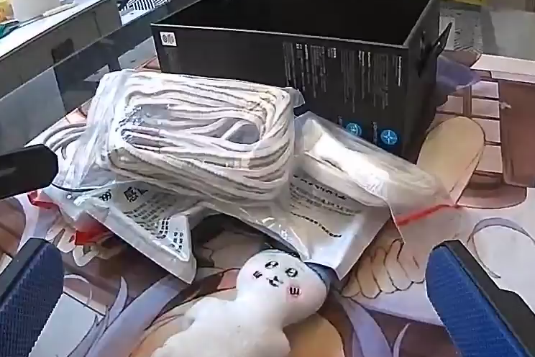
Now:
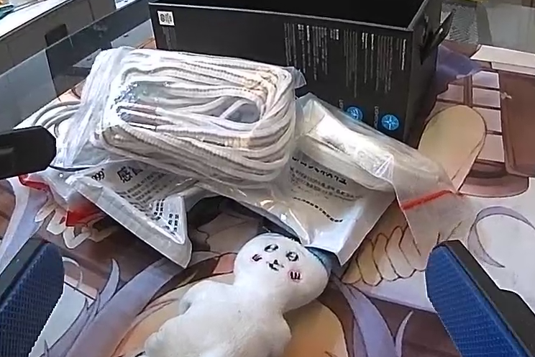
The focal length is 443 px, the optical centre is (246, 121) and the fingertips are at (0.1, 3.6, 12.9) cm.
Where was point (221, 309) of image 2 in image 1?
[222, 325]
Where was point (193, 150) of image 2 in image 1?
[195, 171]
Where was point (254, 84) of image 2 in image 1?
[253, 105]
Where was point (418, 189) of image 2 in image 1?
[414, 205]
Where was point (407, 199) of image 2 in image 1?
[402, 214]
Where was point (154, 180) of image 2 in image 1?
[159, 199]
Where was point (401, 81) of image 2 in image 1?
[398, 97]
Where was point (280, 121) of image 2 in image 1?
[279, 141]
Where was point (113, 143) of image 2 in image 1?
[119, 165]
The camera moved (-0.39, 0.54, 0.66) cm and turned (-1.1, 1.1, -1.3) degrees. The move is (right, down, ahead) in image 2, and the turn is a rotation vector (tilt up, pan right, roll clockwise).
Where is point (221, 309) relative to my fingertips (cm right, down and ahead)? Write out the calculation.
Match in image 1: (222, 325)
Lens distortion: noticeable, but triangulation still works here
With the camera's turn undone = (222, 325) rotated by (1.1, -1.1, 1.3) degrees = (209, 314)
Shift in x = 209 - 221 = -12 px
Pixels from centre = 209 - 246 = -37 px
Depth = (focal length * move right - pixels from centre * move ahead) / shift = (443 * (-0.39) - (-37) * 0.66) / (-12) = (-172.77 - (-24.42)) / (-12) = -148.35 / (-12) = 12.4 cm
Right of the camera ~ -0.7 cm
Down from the camera ~ 5.6 cm
From the fingertips = (right, down, depth) - fingertips = (-0.7, 5.6, 12.4) - (0.1, 3.6, 12.9) = (-0.8, 2.0, -0.5) cm
Between the fingers? maybe
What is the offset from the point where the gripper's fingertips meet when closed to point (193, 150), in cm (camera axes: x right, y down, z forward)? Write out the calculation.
Match in image 1: (195, 171)
Lens distortion: small
With the camera's turn undone = (195, 171) rotated by (1.1, -1.1, 1.3) degrees = (185, 161)
Shift in y = 161 - 150 = 11 px
Pixels from centre = 161 - 121 = 40 px
Depth = (focal length * move down - pixels from centre * move ahead) / shift = (443 * 0.54 - 40 * 0.66) / 11 = (239.22 - 26.4) / 11 = 212.82 / 11 = 19.3 cm
Right of the camera = (x - centre x) * depth / focal length = (193 - 246) * 19.3 / 443 = -2.3 cm
Down from the camera = (y - centre y) * depth / focal length = (150 - 121) * 19.3 / 443 = 1.3 cm
From the fingertips = (right, down, depth) - fingertips = (-2.3, 1.3, 19.3) - (0.1, 3.6, 12.9) = (-2.4, -2.3, 6.4) cm
Between the fingers? no
